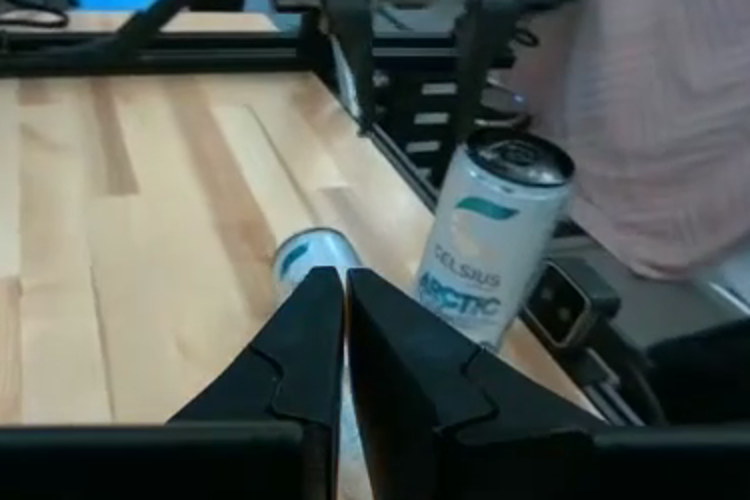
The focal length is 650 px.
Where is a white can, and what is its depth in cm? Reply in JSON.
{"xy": [505, 191], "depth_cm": 29.6}
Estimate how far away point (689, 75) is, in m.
1.650
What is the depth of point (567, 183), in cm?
30.2
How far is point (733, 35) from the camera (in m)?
1.527
